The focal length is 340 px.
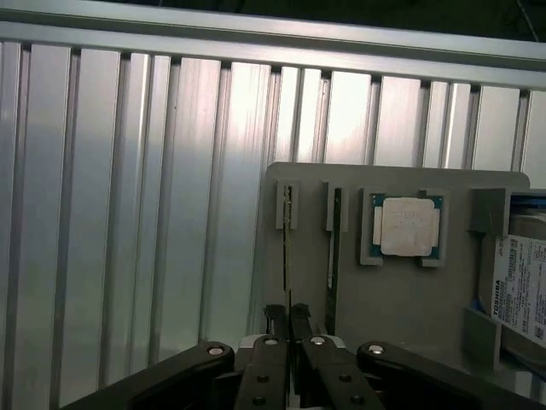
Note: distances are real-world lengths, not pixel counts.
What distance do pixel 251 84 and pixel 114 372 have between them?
255 mm

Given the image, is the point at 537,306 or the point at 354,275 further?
the point at 354,275

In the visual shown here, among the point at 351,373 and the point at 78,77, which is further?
the point at 78,77

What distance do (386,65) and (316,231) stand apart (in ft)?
0.47

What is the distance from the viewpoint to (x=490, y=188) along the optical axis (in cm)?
26.0

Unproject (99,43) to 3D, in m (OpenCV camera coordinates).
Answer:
(-0.137, -0.131, 0.263)

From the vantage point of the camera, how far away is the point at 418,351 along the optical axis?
0.26 metres

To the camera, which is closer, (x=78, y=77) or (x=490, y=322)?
(x=490, y=322)

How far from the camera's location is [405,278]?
0.849 ft

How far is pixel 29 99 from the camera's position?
0.26 m

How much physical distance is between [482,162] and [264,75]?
186 millimetres

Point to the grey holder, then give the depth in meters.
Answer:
(401,299), 0.260 meters

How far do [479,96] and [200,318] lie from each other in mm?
285

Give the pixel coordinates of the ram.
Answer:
(288, 247)

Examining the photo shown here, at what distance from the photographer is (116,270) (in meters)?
0.27

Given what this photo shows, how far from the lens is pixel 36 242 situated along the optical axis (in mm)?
265

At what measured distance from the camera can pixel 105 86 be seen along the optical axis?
0.26 metres

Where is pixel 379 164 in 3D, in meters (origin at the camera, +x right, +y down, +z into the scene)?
(0.084, -0.035, 0.264)

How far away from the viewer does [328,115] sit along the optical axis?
0.27 m
